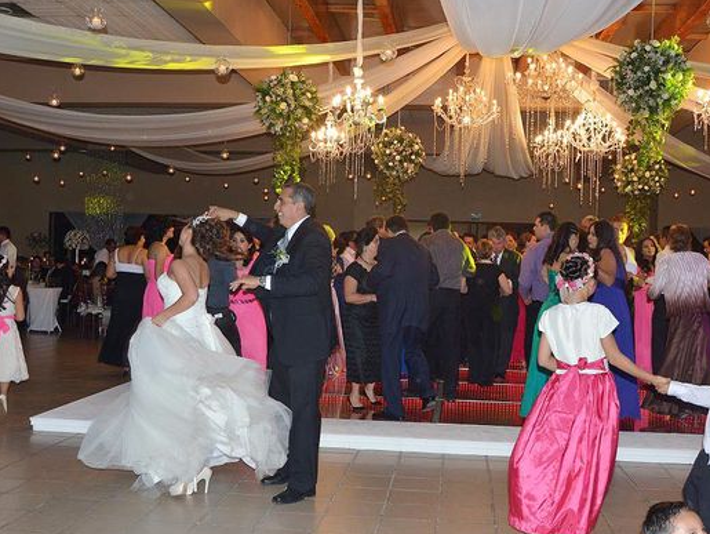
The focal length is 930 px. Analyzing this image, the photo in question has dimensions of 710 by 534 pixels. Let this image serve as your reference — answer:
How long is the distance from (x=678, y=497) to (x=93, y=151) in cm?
1616

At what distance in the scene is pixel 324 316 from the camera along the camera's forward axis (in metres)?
5.36

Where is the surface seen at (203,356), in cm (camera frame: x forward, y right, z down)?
(558, -91, 54)

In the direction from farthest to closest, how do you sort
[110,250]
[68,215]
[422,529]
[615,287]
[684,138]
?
[68,215] → [684,138] → [110,250] → [615,287] → [422,529]

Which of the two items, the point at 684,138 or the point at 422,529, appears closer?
the point at 422,529

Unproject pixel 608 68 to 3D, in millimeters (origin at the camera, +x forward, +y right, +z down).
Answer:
(8561, 2334, -1826)

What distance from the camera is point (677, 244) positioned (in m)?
7.76

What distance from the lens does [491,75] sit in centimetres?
939

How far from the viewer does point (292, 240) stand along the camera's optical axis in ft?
17.7

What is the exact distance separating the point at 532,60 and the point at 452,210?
13.0 m

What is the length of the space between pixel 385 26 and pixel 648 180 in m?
3.70

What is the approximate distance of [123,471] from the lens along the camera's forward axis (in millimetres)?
5851

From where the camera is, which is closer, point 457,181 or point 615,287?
point 615,287

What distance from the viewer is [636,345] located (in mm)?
9203

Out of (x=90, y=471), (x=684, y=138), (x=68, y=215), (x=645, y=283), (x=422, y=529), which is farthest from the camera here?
(x=68, y=215)

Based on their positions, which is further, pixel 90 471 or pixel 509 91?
pixel 509 91

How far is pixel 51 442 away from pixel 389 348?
9.27ft

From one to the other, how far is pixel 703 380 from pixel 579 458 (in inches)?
146

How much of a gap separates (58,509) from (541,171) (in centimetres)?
1715

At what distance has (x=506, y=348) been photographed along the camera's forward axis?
381 inches

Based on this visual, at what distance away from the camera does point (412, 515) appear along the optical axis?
5.04 meters

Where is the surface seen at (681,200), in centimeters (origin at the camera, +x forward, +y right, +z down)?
(2172, 765, -155)

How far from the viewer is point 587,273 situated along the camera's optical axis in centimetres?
465
